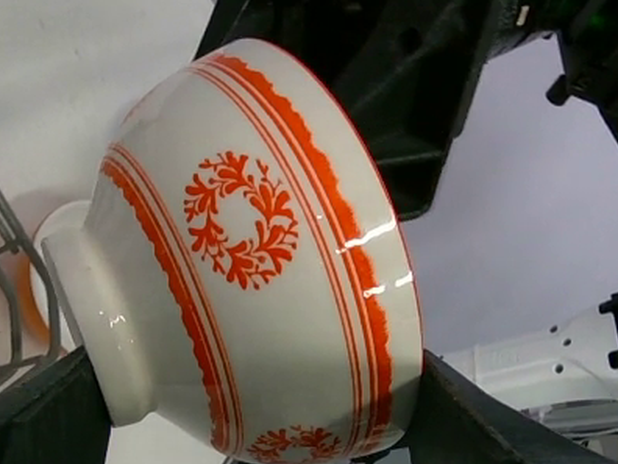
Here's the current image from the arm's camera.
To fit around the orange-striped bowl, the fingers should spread 67 millimeters.
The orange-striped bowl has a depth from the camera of 117 millimeters.
